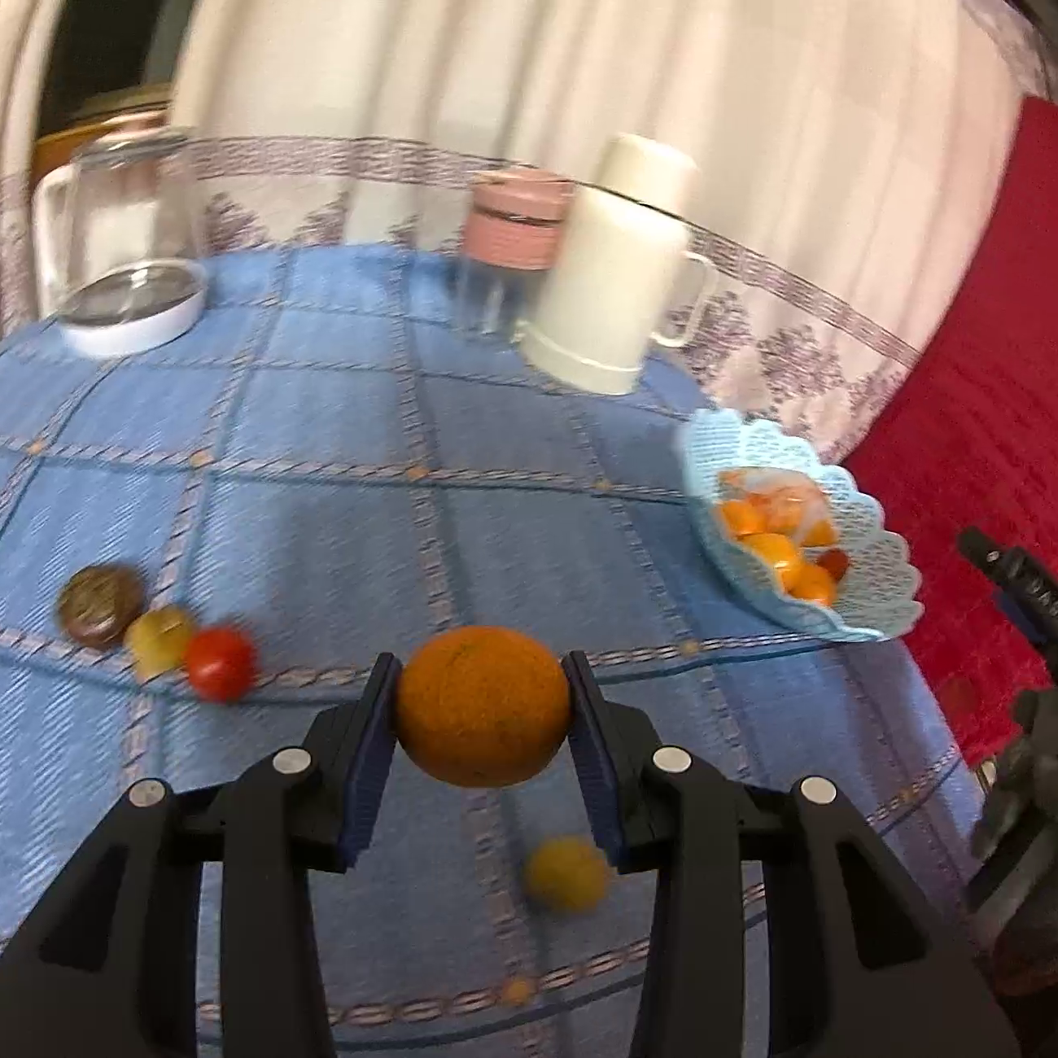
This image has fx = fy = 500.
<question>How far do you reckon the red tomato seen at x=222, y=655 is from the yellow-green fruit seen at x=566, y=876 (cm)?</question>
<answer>13.7</answer>
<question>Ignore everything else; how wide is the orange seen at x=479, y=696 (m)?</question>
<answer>0.036</answer>
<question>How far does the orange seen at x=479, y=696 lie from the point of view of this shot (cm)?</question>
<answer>9.4</answer>
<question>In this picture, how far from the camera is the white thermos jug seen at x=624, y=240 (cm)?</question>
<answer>35.5</answer>
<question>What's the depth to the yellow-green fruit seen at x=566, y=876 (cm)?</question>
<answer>13.1</answer>
